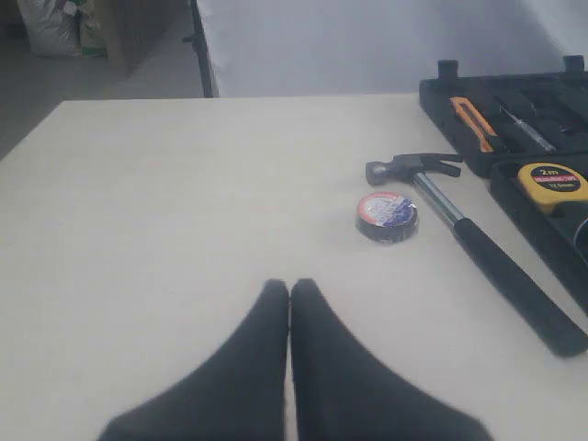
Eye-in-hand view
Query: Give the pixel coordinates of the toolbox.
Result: (542, 230)
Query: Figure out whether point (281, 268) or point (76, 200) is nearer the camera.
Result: point (281, 268)
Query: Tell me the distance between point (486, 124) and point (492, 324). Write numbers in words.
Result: twenty-six centimetres
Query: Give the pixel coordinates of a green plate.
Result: not in the image
